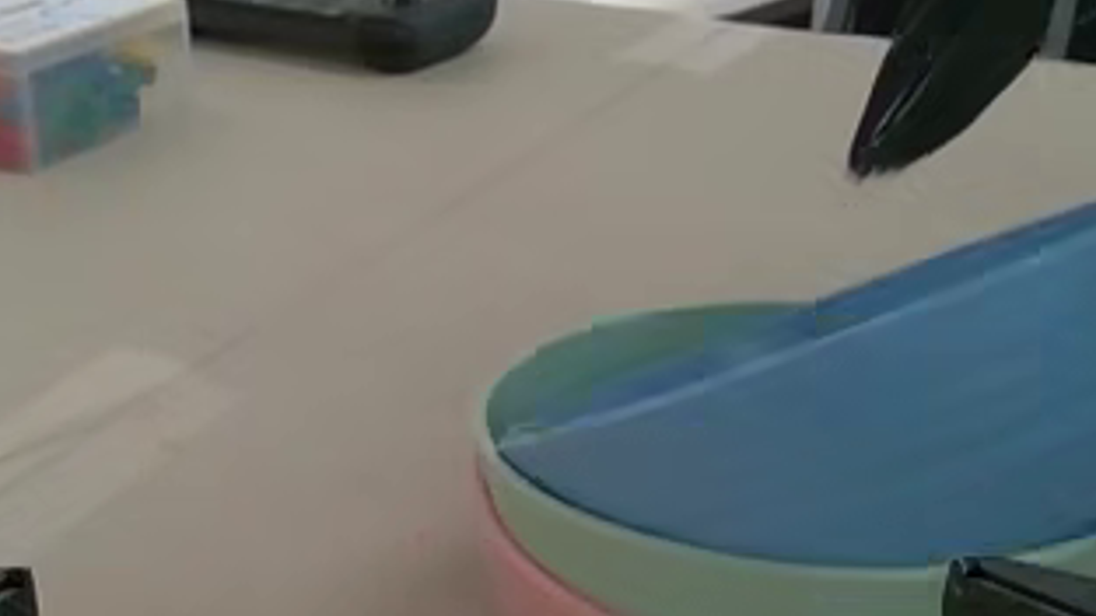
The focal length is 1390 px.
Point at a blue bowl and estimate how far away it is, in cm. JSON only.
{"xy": [985, 397], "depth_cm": 23.6}
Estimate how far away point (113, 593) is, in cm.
35.3
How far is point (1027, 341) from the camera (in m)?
0.235
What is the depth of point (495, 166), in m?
0.620
